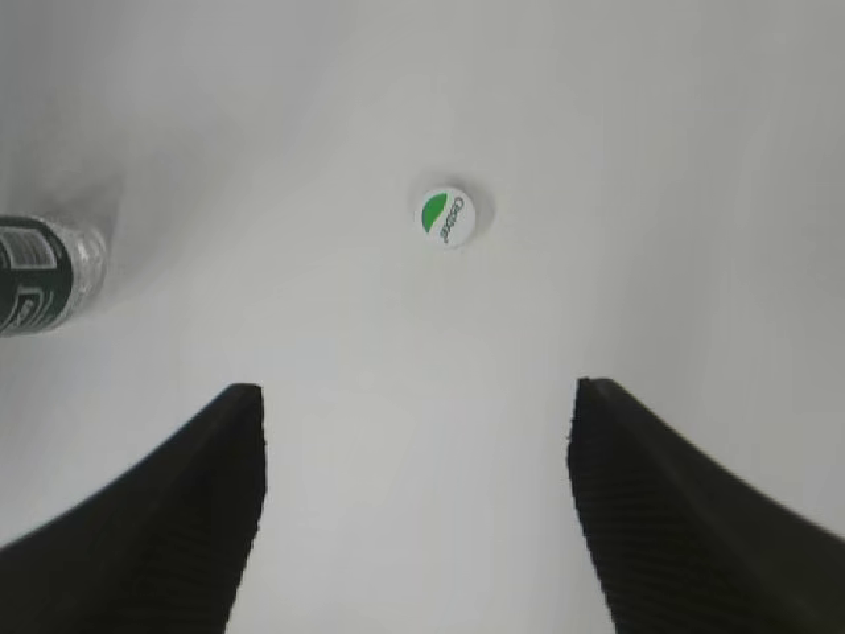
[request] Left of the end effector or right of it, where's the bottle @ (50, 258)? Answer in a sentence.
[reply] The bottle @ (50, 258) is positioned to the gripper's left.
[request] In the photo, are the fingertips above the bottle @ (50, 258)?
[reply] No.
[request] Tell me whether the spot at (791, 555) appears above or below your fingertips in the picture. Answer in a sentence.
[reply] The spot at (791, 555) appears below the fingertips in the picture.
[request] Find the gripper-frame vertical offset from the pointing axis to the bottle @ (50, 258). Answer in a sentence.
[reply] The gripper's vertical error to the bottle @ (50, 258), expressed in its own frame, is 35 mm down.
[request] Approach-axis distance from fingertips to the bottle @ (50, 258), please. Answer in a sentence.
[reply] The approach-axis offset between the TCP and the bottle @ (50, 258) is 180 mm.
